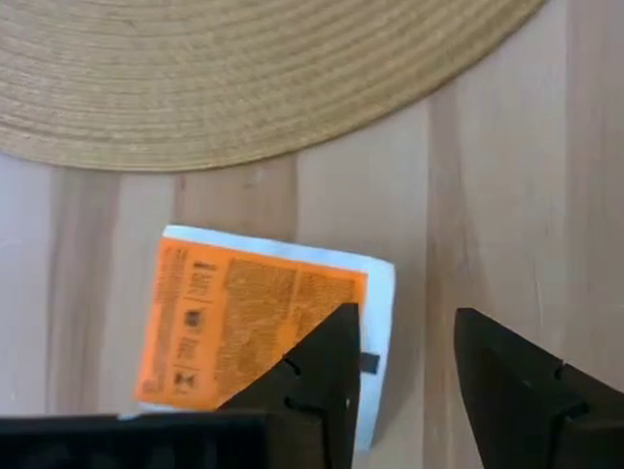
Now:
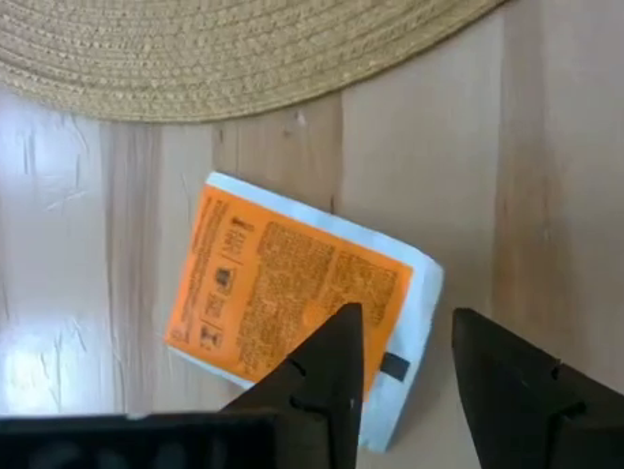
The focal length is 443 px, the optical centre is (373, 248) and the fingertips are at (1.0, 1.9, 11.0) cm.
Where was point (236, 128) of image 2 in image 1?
[198, 179]
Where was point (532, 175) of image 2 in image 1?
[453, 222]
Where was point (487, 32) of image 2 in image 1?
[416, 112]
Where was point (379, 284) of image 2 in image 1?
[340, 294]
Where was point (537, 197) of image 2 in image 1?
[458, 239]
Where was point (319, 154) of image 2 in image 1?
[277, 203]
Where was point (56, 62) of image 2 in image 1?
[8, 109]
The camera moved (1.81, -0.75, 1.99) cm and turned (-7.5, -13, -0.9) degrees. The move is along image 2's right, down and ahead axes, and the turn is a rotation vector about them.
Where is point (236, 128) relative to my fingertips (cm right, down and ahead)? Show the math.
Match in image 1: (198, 179)
Lens distortion: small
Without the rotation = (198, 179) rotated by (7.5, 13, 0.9) degrees = (305, 122)
Disparity in x = 305 − 236 = 69 px
Pixels from centre = 305 − 373 = -68 px
Depth = (focal length × move right − pixels from centre × move ahead) ÷ disparity = (443 × 1.81 − (-68) × 1.99) ÷ 69 = (801.83 − (-135.32)) ÷ 69 = 937.15 ÷ 69 = 13.6 cm
Right of the camera = (x − centre x) × depth ÷ focal length = (236 − 373) × 13.6 ÷ 443 = -4.2 cm
Down from the camera = (y − centre y) × depth ÷ focal length = (128 − 248) × 13.6 ÷ 443 = -3.7 cm
Offset = (right, down, depth) − fingertips = (-4.2, -3.7, 13.6) − (1.0, 1.9, 11.0) = (-5.2, -5.6, 2.6) cm
If I closed now, would that point be between the fingertips? no
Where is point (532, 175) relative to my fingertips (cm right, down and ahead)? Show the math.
Match in image 1: (453, 222)
Lens distortion: small
Without the rotation = (453, 222) rotated by (7.5, 13, 0.9) degrees = (567, 161)
Disparity in x = 567 − 532 = 35 px
Pixels from centre = 567 − 373 = 194 px
Depth = (focal length × move right − pixels from centre × move ahead) ÷ disparity = (443 × 1.81 − 194 × 1.99) ÷ 35 = (801.83 − 386.06) ÷ 35 = 415.77 ÷ 35 = 11.9 cm
Right of the camera = (x − centre x) × depth ÷ focal length = (532 − 373) × 11.9 ÷ 443 = 4.3 cm
Down from the camera = (y − centre y) × depth ÷ focal length = (175 − 248) × 11.9 ÷ 443 = -2.0 cm
Offset = (right, down, depth) − fingertips = (4.3, -2.0, 11.9) − (1.0, 1.9, 11.0) = (3.3, -3.9, 0.9) cm
If I closed now, would that point be between the fingertips? no
